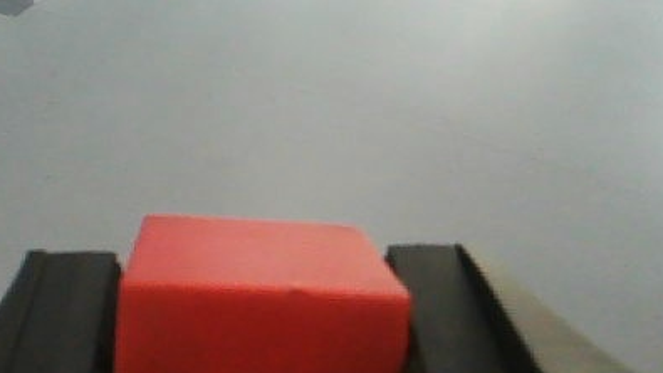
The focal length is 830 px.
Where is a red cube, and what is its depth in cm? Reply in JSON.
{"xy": [266, 328], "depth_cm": 9.5}
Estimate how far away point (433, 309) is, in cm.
10.3
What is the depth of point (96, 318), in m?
0.104
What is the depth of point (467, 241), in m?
1.461
